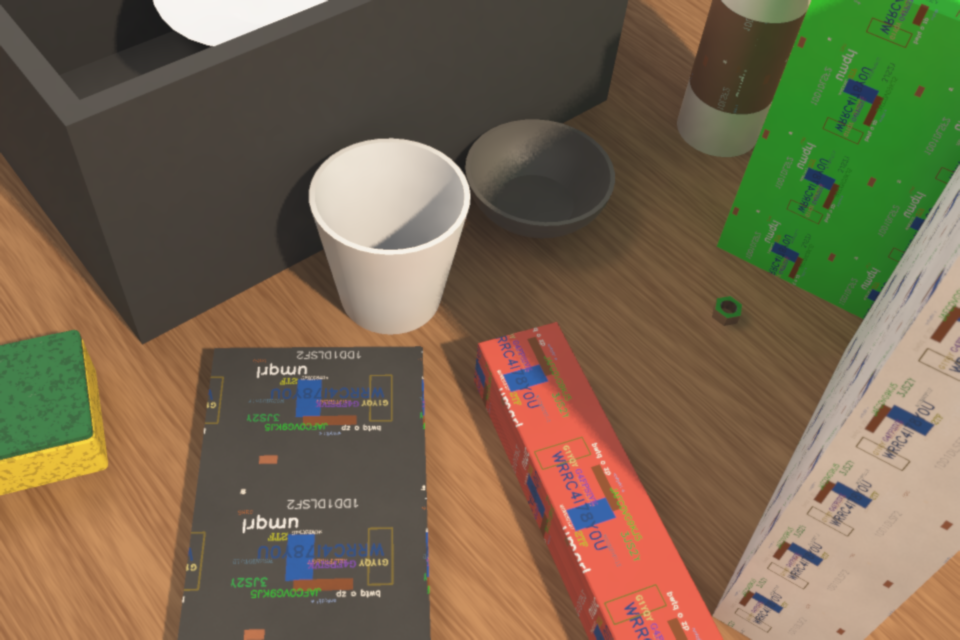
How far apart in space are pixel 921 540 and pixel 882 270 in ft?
0.852

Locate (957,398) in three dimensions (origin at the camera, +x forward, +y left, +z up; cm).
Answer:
(32.1, -15.4, -2.5)

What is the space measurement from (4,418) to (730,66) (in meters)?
0.486

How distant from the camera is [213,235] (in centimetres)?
56.4

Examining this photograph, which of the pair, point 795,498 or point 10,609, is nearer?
point 795,498

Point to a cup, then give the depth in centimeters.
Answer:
(389, 215), 61.3 centimeters

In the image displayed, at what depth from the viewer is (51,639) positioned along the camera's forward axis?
18.92 inches

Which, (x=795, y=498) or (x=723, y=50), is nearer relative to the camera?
(x=795, y=498)

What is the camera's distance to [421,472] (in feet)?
1.727

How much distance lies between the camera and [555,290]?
63.3cm

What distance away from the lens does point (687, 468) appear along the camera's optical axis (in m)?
0.561

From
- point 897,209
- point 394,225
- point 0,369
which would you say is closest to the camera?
point 0,369

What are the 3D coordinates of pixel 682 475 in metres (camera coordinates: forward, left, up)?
(0.558, -0.113, -0.087)

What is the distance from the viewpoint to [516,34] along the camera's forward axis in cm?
62.2

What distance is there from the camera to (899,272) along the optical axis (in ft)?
1.655

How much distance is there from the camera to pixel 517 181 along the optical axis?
0.683 m

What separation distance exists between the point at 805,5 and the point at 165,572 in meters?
0.504

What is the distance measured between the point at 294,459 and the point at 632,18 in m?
0.482

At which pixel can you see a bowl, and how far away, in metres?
(539, 177), 0.687 metres
